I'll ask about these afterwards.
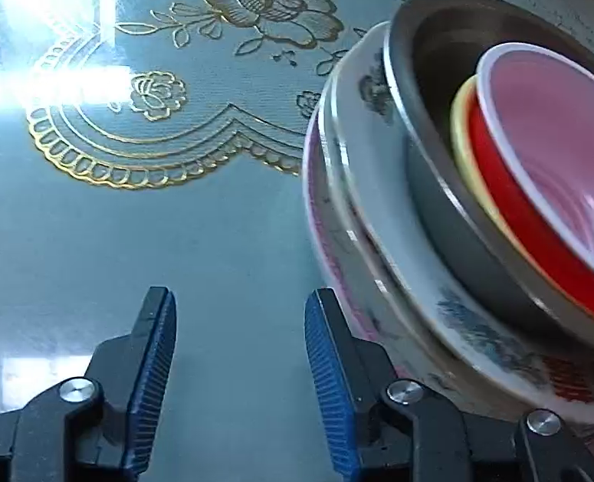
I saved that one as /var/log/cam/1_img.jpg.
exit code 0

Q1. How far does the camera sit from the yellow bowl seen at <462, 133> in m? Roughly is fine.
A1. 0.15 meters.

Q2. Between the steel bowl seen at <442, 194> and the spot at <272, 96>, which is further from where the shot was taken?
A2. The spot at <272, 96>.

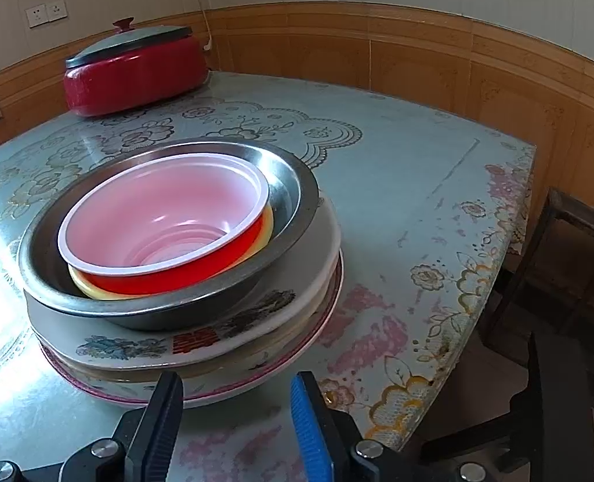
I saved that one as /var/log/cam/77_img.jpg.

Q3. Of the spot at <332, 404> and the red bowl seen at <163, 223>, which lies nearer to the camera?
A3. The spot at <332, 404>.

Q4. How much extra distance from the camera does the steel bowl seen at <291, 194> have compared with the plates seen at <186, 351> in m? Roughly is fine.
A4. 0.06 meters.

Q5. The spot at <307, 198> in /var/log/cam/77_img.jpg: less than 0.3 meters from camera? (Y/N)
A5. Y.

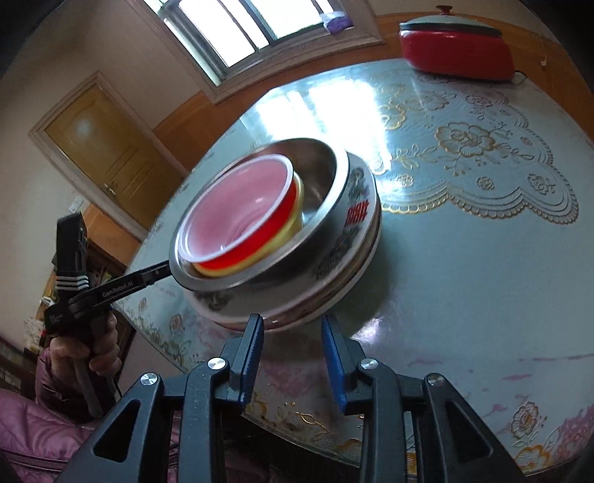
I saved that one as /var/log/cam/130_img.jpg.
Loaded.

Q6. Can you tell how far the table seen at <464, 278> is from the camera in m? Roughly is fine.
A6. 0.14 meters.

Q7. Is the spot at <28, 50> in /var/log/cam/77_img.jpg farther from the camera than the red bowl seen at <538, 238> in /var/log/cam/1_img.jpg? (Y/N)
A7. Y.

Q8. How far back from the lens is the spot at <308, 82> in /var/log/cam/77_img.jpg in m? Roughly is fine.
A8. 0.71 meters.

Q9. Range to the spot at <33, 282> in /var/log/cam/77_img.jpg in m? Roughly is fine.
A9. 0.13 meters.

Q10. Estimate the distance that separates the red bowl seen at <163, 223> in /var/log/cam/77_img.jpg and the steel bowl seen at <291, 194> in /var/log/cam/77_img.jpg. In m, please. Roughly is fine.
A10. 0.09 meters.

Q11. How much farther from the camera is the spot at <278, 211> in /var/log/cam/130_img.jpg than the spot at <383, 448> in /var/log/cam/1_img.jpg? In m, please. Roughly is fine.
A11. 0.07 meters.

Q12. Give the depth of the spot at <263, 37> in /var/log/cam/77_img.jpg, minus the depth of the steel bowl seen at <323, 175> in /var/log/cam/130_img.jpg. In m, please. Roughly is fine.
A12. 1.30 meters.

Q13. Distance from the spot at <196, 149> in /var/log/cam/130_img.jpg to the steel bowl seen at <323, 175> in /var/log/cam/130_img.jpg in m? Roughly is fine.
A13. 2.44 meters.

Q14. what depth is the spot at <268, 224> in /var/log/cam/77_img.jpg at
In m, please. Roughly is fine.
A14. 0.18 meters.

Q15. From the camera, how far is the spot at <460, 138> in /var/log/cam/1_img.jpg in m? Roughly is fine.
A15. 0.14 meters.

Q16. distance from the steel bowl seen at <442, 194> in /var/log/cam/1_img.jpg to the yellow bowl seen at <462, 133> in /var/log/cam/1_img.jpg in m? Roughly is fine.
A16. 0.03 meters.

